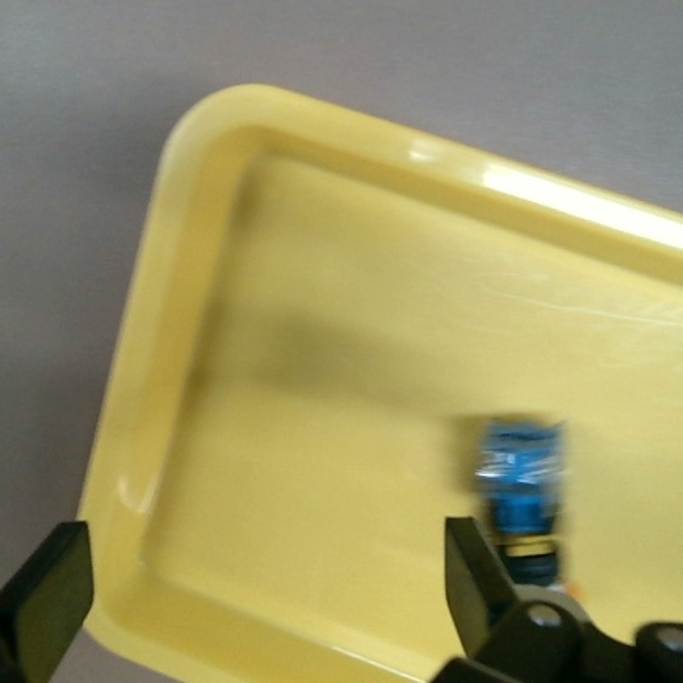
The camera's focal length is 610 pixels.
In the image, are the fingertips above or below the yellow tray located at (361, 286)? below
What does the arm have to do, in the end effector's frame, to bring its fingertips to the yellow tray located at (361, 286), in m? 0.034 m right, 0.058 m up, 0.097 m forward
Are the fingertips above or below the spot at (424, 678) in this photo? above
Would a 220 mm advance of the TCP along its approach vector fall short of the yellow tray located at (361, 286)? no
